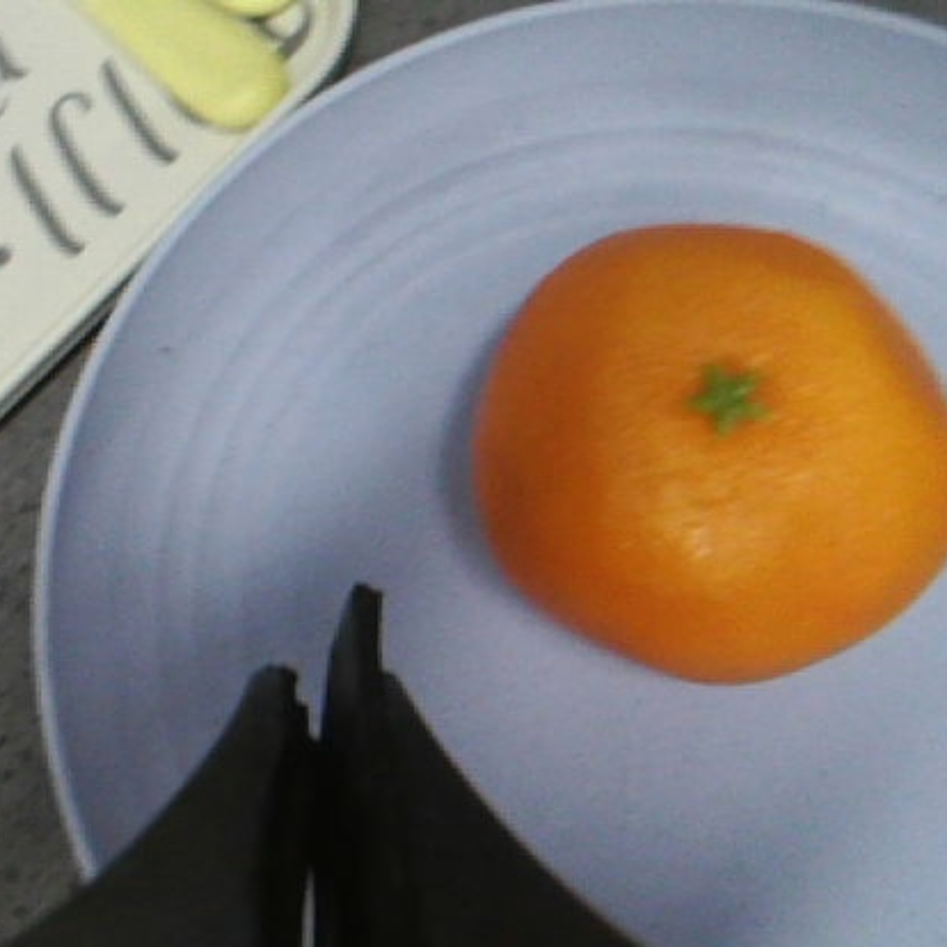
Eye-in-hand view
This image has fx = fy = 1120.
Operator: Imagine sliding the orange located at (723,467) to where the plate located at (833,836) is: how far left/right, up/down and forward/back does it go, by the camera's axes?
A: right: 3.3 cm, up: 6.3 cm and forward: 4.1 cm B: left: 3.3 cm, down: 6.3 cm and forward: 4.1 cm C: right: 3.3 cm, down: 6.3 cm and forward: 4.1 cm D: left: 3.3 cm, up: 6.3 cm and forward: 4.1 cm
Robot: C: right: 3.3 cm, down: 6.3 cm and forward: 4.1 cm
Operator: Is the orange located at (723,467) narrower than 10 cm or not?
A: Yes B: No
Robot: A: Yes
